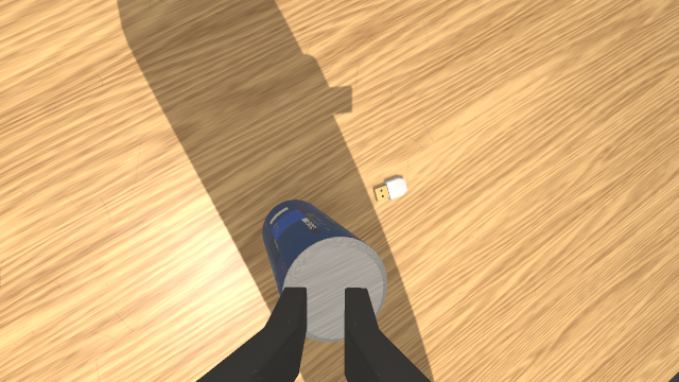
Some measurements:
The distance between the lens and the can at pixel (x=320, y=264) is 0.155 m.
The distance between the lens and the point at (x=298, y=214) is 0.219 m.
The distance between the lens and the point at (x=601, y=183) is 0.386 m.
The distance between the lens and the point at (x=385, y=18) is 0.288 m.
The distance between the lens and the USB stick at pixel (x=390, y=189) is 0.300 m.
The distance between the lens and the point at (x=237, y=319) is 0.281 m.
